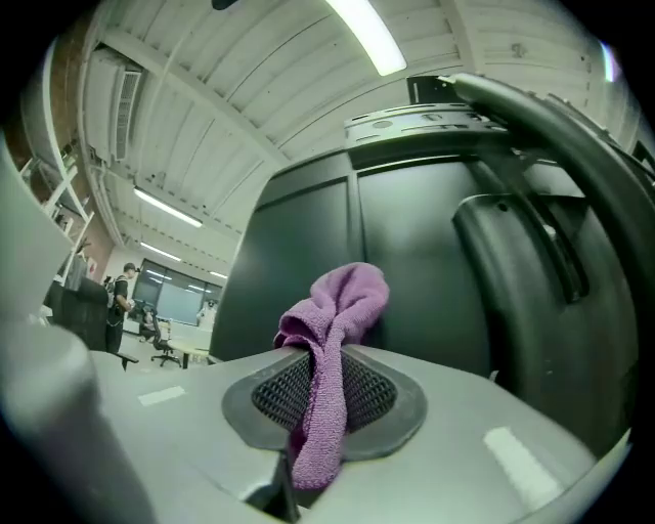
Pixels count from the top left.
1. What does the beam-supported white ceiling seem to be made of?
Corrugated metal
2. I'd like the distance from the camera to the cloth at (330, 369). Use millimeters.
92 millimeters, roughly.
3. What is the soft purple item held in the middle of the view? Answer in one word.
Cloth
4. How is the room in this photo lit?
It is lit by bright, long white lights on the ceiling.
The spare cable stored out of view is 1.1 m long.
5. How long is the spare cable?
1.1 m
